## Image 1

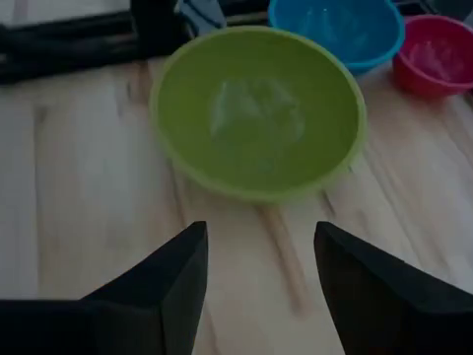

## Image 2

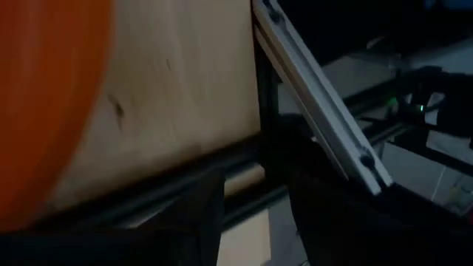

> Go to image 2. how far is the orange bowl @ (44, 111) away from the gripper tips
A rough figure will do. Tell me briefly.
13 centimetres from the fingertips.
